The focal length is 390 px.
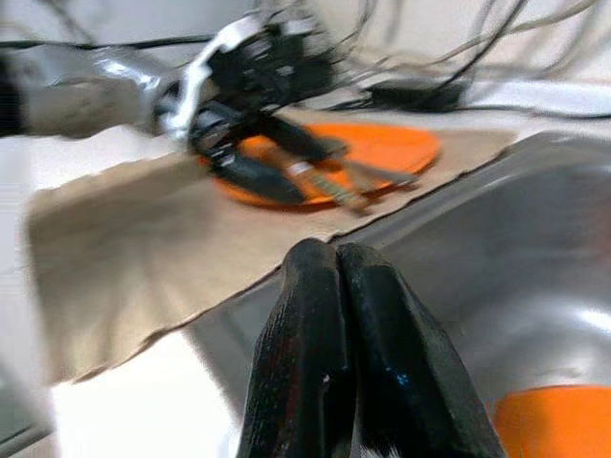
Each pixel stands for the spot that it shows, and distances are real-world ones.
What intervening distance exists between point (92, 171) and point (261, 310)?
36.5 centimetres

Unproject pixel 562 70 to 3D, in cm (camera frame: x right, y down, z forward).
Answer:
(29.2, -18.0, 43.6)

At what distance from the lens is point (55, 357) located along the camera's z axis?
198 mm

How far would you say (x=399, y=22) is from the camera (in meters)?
0.585

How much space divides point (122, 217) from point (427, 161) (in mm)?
275

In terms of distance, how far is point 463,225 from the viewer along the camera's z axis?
32.1 cm

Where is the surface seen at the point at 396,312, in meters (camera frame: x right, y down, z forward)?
(0.015, 0.014, 0.065)

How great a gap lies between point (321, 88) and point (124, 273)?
0.568 metres

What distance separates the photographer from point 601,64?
0.407 metres

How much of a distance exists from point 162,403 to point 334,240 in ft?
0.466

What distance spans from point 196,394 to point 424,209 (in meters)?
0.207

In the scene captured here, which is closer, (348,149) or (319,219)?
(319,219)

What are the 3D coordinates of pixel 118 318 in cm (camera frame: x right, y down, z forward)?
(-10.6, 5.1, 21.8)

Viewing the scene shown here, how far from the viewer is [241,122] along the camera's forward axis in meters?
0.311

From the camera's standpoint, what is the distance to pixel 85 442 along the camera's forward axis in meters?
0.159

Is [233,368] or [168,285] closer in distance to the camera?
[233,368]

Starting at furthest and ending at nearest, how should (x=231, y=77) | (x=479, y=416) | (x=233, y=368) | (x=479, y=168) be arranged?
1. (x=479, y=168)
2. (x=231, y=77)
3. (x=233, y=368)
4. (x=479, y=416)

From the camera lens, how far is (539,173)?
343 mm

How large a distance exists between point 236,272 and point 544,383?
0.298m

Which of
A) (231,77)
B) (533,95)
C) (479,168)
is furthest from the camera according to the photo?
(533,95)

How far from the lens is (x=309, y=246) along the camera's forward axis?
0.088 m

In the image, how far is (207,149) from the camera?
0.305 metres
